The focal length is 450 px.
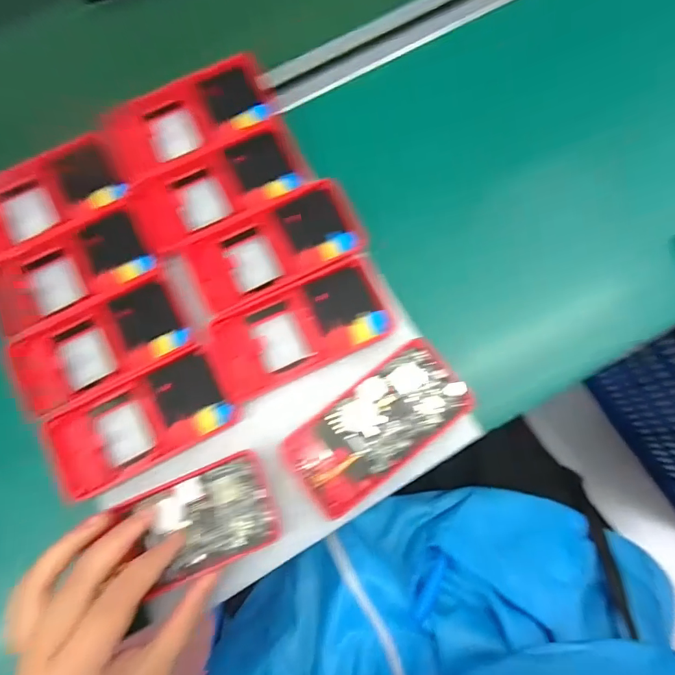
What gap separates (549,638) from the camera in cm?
32.4

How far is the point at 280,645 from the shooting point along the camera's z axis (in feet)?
1.221

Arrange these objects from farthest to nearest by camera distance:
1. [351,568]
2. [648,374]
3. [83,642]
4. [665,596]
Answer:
[648,374] → [665,596] → [351,568] → [83,642]

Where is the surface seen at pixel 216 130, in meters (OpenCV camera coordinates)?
(-0.092, -0.158, 0.359)

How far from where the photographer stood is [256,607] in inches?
16.14

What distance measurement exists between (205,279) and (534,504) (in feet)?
1.126

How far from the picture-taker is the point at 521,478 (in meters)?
0.418

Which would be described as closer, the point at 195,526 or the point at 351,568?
the point at 195,526

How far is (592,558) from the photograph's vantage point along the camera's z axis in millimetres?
379

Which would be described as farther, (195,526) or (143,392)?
(143,392)

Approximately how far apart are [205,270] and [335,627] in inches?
11.37

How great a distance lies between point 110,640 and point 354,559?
0.601ft

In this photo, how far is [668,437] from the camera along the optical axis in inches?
34.35

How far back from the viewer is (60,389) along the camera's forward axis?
327 mm

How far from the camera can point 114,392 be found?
0.321 metres

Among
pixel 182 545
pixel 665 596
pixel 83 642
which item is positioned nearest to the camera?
pixel 83 642

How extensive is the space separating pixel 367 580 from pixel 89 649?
192 mm

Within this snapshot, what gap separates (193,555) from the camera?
28.6 centimetres

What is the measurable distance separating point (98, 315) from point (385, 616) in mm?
310

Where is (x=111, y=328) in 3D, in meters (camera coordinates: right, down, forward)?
(-0.161, -0.006, 0.334)

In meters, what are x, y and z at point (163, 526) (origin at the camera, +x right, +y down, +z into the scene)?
(-0.110, 0.121, 0.291)

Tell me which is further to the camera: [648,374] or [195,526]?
[648,374]

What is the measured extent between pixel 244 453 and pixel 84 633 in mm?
122
